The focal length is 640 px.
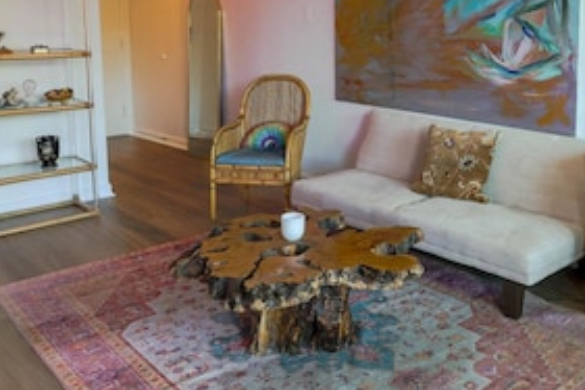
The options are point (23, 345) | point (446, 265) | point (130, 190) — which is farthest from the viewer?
point (130, 190)

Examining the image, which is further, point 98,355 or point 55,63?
point 55,63

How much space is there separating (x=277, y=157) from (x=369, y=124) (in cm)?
69

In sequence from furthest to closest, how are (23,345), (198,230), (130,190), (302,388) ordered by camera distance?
(130,190) > (198,230) > (23,345) > (302,388)

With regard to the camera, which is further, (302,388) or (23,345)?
(23,345)

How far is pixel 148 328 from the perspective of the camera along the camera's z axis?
320cm

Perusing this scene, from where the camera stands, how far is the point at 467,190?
3.59 meters

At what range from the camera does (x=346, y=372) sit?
2.69 metres

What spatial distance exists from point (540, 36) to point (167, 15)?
4.67m

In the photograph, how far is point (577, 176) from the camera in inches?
127

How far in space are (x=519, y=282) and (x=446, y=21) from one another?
6.04ft

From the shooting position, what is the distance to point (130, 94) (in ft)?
26.5

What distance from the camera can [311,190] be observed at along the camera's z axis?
4.13 m

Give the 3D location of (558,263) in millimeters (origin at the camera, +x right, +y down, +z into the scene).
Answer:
(1294, 341, 3006)

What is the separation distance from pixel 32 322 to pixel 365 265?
5.44 feet

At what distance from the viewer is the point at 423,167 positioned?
13.0 feet

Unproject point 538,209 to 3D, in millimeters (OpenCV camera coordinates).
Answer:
(1340, 88, 3363)

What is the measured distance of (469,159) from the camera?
11.9 ft

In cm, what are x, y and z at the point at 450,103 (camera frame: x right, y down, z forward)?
(104, -60, 407)

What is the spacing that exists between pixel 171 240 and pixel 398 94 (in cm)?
177

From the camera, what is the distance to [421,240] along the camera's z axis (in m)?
3.22

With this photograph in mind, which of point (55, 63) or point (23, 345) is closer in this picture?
point (23, 345)

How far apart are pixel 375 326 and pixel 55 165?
9.73 feet
